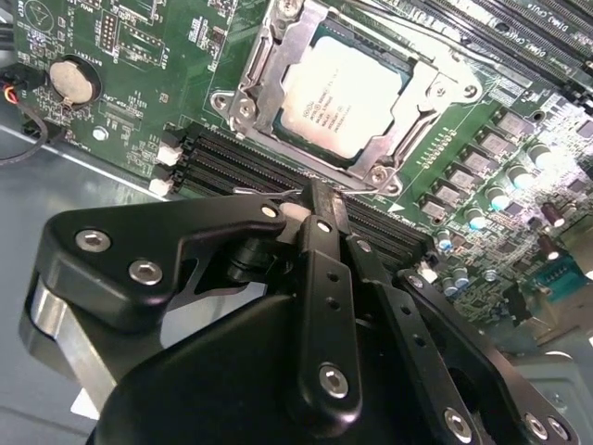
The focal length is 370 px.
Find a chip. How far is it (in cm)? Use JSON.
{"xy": [328, 110], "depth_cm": 16.0}
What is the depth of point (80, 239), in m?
0.069
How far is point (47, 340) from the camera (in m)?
0.074
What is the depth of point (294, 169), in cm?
19.0
